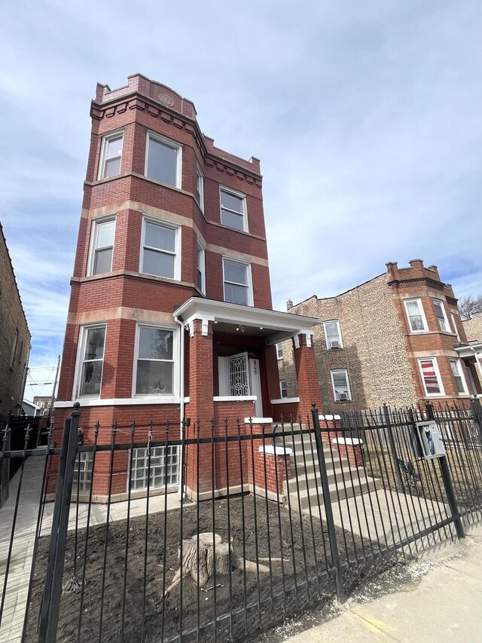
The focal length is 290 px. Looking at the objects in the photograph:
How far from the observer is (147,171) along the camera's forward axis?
9648 millimetres

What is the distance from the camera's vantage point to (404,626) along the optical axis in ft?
8.55

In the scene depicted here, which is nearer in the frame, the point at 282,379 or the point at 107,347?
the point at 107,347

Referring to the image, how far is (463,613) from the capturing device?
2.76m

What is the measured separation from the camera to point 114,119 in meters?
9.94

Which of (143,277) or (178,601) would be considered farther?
(143,277)

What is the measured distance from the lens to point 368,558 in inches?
139

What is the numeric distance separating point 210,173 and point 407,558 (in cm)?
1283

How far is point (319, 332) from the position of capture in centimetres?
2077

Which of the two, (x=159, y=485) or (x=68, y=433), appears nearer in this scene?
(x=68, y=433)

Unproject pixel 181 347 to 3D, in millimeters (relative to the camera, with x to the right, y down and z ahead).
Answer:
(-1678, 718, 8180)

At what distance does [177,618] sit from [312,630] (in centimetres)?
124

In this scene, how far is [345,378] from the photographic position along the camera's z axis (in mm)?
19062

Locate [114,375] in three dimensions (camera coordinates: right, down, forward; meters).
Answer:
(-3.12, 1.32, 7.21)

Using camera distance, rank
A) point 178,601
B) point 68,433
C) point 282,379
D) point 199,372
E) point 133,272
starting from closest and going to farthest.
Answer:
point 68,433 < point 178,601 < point 199,372 < point 133,272 < point 282,379

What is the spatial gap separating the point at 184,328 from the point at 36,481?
5.92 m

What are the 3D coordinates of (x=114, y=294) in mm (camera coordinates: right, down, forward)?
(-3460, -739, 7957)

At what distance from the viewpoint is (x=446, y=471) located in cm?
452

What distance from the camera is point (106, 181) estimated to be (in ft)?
30.2

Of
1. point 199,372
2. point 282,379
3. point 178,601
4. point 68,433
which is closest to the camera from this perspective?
point 68,433

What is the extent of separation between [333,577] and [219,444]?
13.4 feet

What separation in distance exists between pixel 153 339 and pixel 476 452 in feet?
24.4

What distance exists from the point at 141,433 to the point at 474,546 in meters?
6.42
